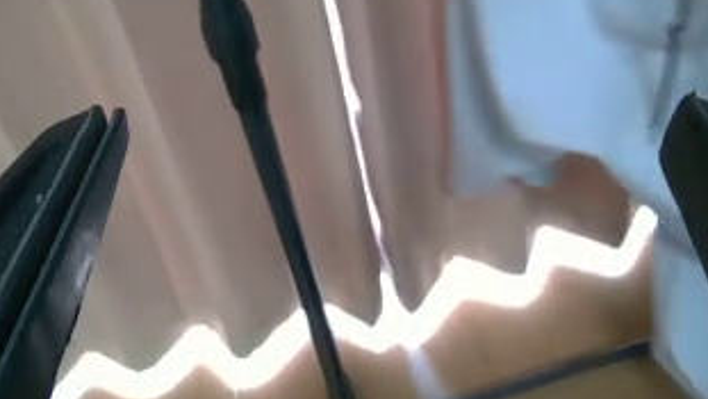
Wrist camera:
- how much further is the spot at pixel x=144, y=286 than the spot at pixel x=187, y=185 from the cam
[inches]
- 6.8 inches
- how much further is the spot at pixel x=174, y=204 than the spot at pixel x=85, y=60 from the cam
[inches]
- 6.8 inches
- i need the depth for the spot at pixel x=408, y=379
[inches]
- 46.3 inches
